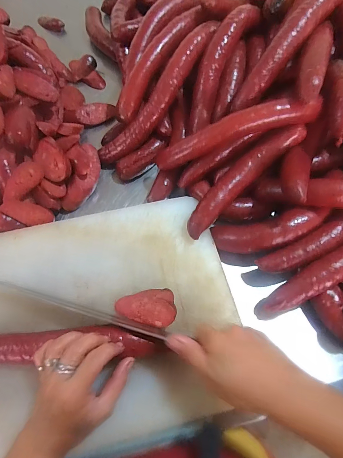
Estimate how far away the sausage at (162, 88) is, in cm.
45.2
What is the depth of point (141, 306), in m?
0.342
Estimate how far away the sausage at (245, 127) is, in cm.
40.0
